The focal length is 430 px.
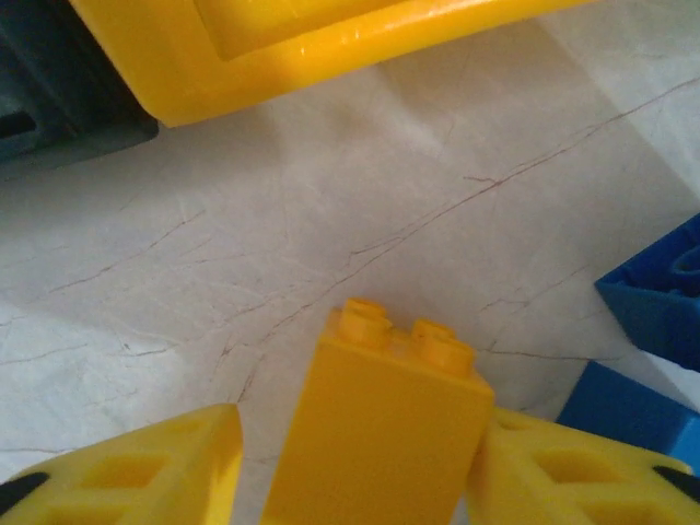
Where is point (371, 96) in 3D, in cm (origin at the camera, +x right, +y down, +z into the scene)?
(0.6, -3.9, 10.0)

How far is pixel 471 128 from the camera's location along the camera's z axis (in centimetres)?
10.0

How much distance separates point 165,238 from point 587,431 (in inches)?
4.14

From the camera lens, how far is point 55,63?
61mm

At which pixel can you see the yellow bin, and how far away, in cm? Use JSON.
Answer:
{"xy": [273, 55], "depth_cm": 6.4}

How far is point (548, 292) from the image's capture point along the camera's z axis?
0.102 metres

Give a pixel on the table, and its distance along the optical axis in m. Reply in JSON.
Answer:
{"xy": [328, 219], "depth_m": 0.103}

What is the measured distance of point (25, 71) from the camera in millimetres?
61

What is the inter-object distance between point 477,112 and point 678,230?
0.176ft

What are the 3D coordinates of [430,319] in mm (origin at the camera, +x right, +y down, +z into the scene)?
(21, 13, 103)

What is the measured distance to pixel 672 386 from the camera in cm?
10.2

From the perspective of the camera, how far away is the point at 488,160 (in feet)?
0.329

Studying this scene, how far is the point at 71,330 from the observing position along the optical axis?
10.7cm

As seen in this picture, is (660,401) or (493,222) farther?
(493,222)

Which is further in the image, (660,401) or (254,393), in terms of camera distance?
(254,393)

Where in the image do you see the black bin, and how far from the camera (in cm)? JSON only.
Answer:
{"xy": [44, 120], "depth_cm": 6.7}

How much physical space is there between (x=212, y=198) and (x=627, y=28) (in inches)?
4.09

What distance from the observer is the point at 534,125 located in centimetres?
9.9

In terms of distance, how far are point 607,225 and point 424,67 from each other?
5.7cm
